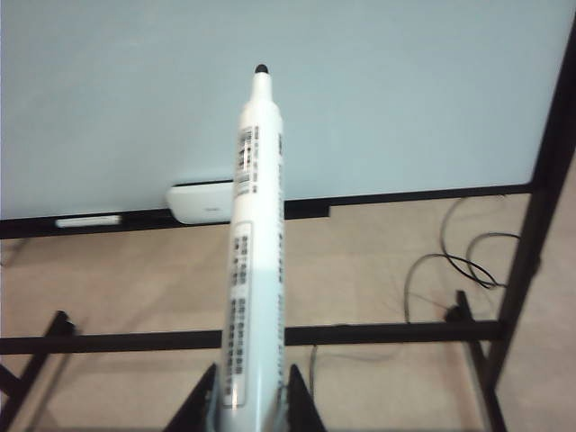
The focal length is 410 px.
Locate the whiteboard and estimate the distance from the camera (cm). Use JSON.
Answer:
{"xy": [127, 100], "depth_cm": 52.3}

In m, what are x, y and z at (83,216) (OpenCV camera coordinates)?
(-0.340, 0.003, 0.666)

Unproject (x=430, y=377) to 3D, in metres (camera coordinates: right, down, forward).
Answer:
(0.360, 0.427, 1.078)

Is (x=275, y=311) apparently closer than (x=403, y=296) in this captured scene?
Yes

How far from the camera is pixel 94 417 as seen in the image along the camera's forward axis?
3.770 ft

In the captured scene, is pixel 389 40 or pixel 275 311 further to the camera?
pixel 389 40

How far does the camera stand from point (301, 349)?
1.20 metres

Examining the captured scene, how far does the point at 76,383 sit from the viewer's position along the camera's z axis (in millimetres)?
1241

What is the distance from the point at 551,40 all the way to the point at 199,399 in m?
0.52

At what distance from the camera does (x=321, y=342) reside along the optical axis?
846 mm

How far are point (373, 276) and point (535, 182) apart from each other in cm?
84.2

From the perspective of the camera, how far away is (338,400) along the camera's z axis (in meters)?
1.07

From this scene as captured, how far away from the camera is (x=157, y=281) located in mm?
1520

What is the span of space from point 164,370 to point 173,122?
93.1cm

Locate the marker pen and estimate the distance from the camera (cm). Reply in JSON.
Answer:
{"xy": [256, 244], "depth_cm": 10.4}

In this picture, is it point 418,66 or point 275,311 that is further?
point 418,66

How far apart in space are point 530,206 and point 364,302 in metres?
0.76

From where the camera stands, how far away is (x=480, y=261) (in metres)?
1.34

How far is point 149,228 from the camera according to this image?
0.64 m
